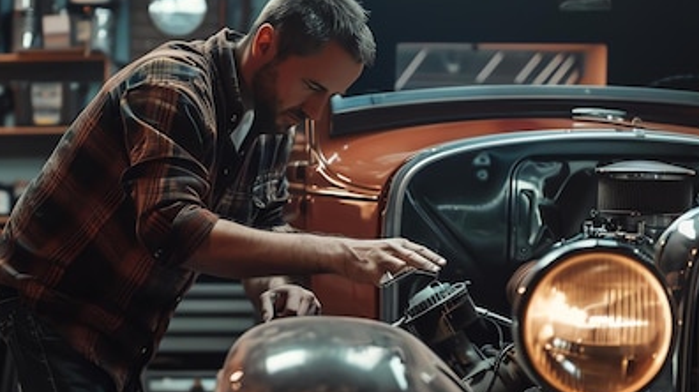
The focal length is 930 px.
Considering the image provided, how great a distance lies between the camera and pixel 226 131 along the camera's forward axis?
183 centimetres

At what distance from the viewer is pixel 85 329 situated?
173 centimetres

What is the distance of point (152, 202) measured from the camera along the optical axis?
1514mm

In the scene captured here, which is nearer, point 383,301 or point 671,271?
point 671,271

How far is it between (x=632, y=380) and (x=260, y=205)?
3.59 ft

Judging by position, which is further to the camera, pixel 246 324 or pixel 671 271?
pixel 246 324

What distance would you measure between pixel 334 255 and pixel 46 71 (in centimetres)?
419

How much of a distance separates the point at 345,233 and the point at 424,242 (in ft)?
0.66

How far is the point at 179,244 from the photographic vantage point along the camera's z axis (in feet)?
4.97

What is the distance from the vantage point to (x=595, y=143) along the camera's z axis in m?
2.19

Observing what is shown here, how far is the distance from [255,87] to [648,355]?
94 centimetres

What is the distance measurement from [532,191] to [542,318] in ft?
3.69

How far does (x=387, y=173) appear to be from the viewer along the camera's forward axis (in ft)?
7.50

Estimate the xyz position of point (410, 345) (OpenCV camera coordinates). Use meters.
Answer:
(0.08, 0.20, 1.22)

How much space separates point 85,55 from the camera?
15.7 feet

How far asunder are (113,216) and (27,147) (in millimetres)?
3802

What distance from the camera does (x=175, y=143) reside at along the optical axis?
5.12 feet

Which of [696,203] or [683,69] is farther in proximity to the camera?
[683,69]

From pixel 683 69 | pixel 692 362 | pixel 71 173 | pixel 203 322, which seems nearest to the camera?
pixel 692 362

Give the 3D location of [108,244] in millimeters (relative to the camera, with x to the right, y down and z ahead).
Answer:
(-456, 92, 1742)

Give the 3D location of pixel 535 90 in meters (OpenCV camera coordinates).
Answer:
(0.50, -0.28, 2.55)

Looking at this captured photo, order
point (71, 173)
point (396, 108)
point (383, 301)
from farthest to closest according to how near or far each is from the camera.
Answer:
point (396, 108) > point (383, 301) > point (71, 173)

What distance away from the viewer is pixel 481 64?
631 cm
